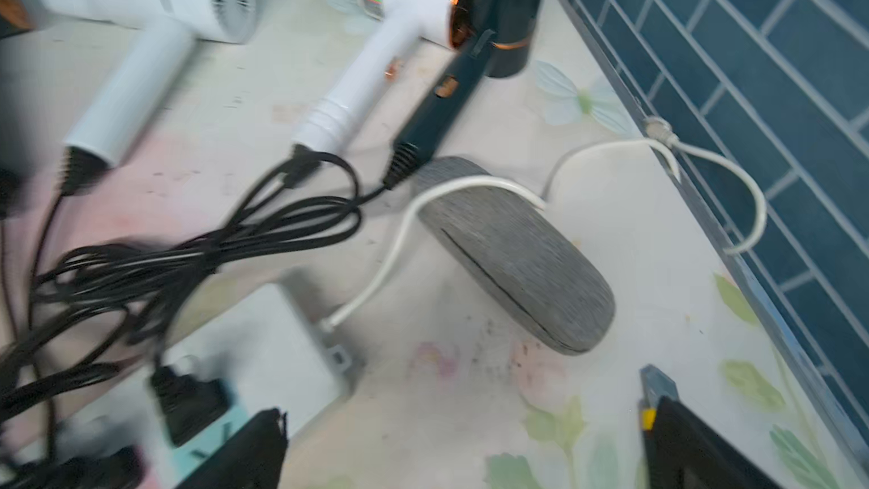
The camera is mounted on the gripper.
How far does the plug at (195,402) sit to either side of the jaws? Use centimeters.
left by 12.9 cm
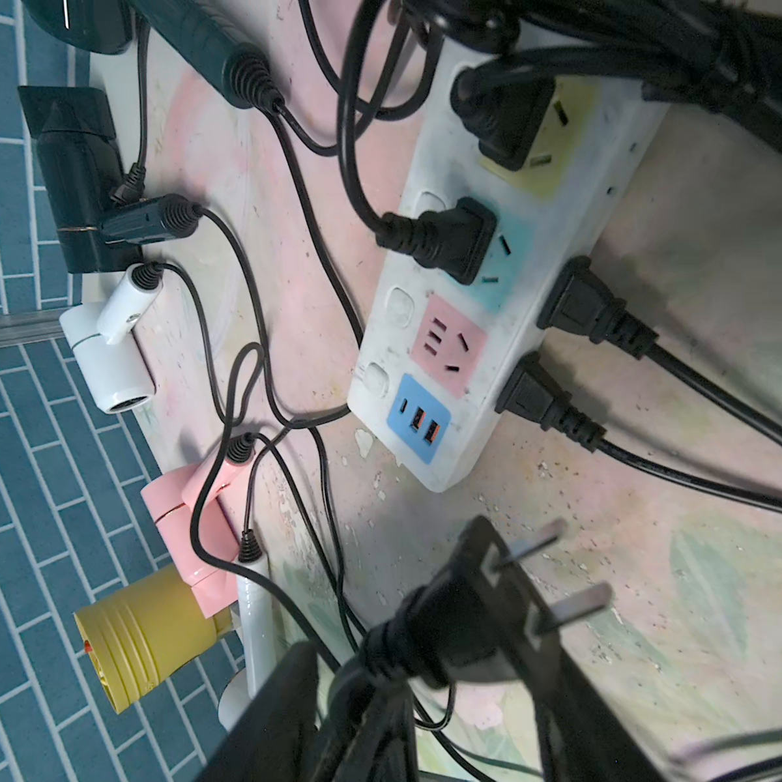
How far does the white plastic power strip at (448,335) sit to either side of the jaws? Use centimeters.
right by 1.5 cm
